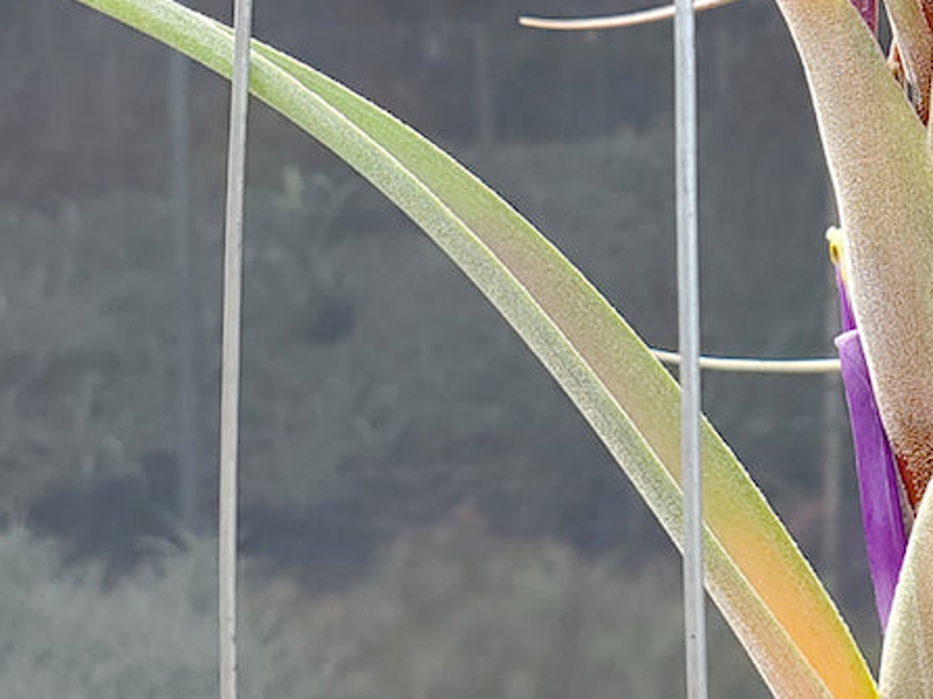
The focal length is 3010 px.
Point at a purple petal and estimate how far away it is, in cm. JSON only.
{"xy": [873, 476], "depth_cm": 32.1}
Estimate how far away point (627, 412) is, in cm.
30.0
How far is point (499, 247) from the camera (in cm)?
30.0
